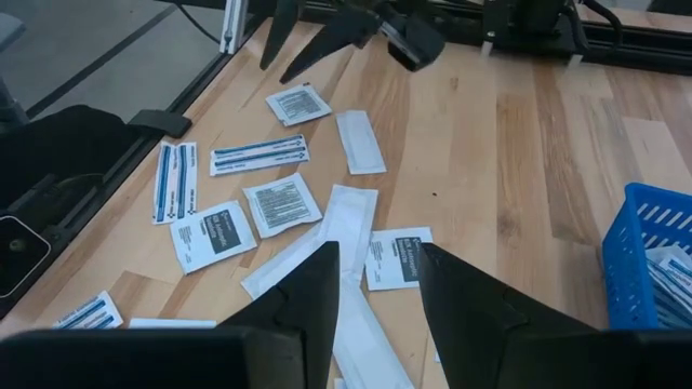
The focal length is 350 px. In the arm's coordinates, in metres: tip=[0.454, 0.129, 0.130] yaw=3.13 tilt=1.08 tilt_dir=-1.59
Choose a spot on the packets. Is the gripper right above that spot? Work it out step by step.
Packets: at (283, 202)
Spot straight below the gripper: (361, 374)
Gap right in the image ≈ -0.063 m
Gap up in the image ≈ 0.130 m
Image right, in the arm's axes = (cos(yaw), sin(yaw)) = (cos(3.13), sin(3.13)) = (-1.000, 0.012)
Image up, in the arm's axes = (-sin(yaw), cos(yaw)) = (-0.012, -1.000)
Move = gap right × image right + gap up × image up = -0.063 × (-1.000, 0.012) + 0.130 × (-0.012, -1.000) = (0.061, -0.131) m
New position = tip + move = (0.454, 0.129) + (0.061, -0.131) = (0.515, -0.002) m
Length of the move = √(0.061² + (-0.131)²) = 0.145 m
Lined up (within 0.02 m)? 0.145 ≥ 0.02, so no
